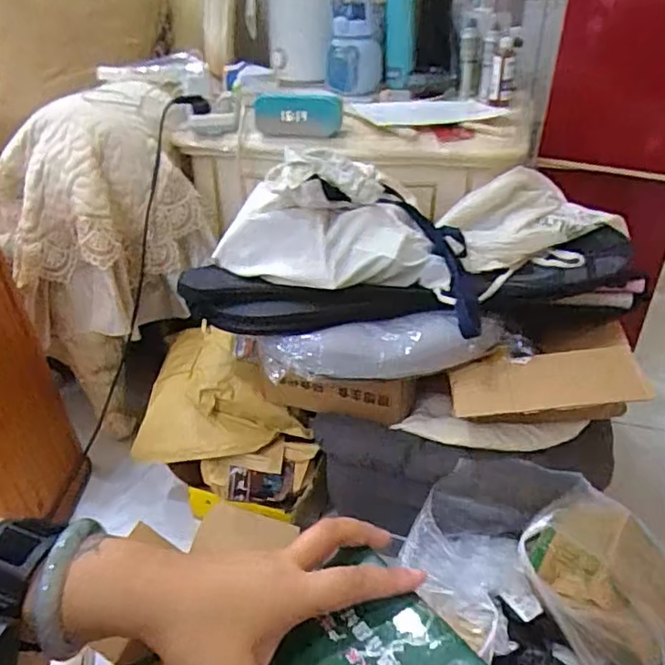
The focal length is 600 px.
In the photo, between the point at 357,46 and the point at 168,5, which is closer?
the point at 357,46

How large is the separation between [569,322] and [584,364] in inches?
6.32

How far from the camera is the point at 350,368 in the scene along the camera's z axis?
85.7cm

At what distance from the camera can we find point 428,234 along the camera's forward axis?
942mm

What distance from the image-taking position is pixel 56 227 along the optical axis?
43.15 inches

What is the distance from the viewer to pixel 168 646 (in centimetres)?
30.3

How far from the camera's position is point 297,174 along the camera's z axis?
0.849 metres

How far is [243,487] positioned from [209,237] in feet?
1.682

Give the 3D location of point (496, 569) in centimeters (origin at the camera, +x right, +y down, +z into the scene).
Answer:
(22.2, 32.2, 81.0)

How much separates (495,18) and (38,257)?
39.11 inches

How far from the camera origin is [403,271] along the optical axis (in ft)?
2.942

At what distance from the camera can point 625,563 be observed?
73.6 centimetres

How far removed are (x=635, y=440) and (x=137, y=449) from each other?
3.652 ft

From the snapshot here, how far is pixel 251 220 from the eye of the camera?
3.061 feet

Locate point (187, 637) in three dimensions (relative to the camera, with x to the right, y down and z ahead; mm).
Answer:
(-76, 160, 303)

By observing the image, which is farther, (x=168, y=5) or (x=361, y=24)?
(x=168, y=5)

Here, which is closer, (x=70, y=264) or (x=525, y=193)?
(x=525, y=193)

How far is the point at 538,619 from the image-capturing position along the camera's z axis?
31.07 inches

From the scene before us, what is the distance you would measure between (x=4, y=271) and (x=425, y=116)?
81.1 cm

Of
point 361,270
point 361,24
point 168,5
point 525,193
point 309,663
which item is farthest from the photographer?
point 168,5

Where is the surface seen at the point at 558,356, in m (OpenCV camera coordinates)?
(0.319, 0.035, 0.865)

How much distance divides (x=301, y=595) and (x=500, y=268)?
0.685m

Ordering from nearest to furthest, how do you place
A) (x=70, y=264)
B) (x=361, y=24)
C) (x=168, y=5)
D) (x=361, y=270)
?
(x=361, y=270) < (x=70, y=264) < (x=361, y=24) < (x=168, y=5)
